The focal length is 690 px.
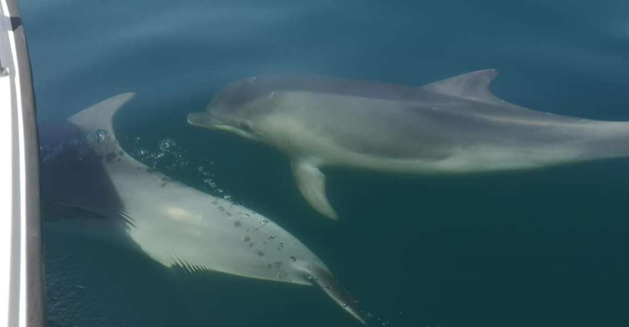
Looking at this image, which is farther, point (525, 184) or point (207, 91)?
point (207, 91)

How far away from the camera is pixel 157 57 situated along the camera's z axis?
970cm

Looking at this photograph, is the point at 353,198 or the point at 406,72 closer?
the point at 353,198

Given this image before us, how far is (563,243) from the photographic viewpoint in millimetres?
6684

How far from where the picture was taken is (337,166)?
8.17m

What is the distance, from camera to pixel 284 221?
7117 millimetres

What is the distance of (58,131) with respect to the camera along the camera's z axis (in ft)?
25.9

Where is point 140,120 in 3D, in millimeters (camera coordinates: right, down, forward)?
(-2127, -522, 8438)

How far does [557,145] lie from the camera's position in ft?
24.4

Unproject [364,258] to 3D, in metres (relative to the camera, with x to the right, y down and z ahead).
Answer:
(0.48, 0.90, 6.55)

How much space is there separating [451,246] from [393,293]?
0.91 m

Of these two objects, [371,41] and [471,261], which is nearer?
[471,261]

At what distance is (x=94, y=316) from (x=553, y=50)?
22.9 feet

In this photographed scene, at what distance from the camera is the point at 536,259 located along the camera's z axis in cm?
652

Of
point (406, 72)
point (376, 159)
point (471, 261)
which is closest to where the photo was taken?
point (471, 261)

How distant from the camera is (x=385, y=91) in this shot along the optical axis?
821cm

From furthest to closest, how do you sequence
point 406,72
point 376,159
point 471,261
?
point 406,72, point 376,159, point 471,261

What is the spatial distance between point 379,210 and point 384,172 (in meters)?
0.78

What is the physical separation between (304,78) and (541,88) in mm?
3029

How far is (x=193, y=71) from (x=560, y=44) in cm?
509

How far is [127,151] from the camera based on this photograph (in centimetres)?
787

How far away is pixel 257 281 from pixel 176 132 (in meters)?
2.65

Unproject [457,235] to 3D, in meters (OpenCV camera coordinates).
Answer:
(1.41, 0.71, 6.80)
